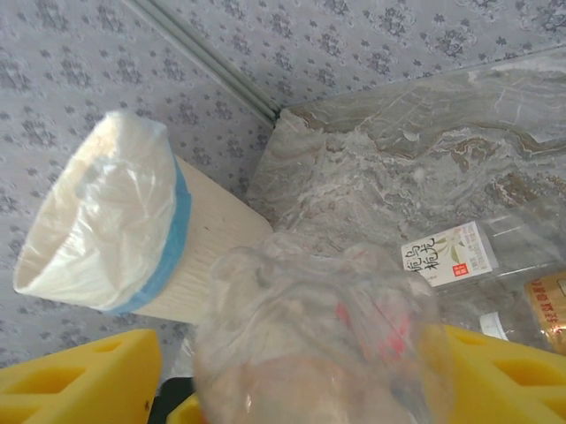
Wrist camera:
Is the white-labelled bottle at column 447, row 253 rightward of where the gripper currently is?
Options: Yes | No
Yes
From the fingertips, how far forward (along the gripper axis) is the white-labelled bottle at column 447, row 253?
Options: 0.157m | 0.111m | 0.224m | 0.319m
0.224m
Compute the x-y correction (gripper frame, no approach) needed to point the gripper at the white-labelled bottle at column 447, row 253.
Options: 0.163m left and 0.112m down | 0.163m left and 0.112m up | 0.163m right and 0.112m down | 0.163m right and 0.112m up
0.163m right and 0.112m down
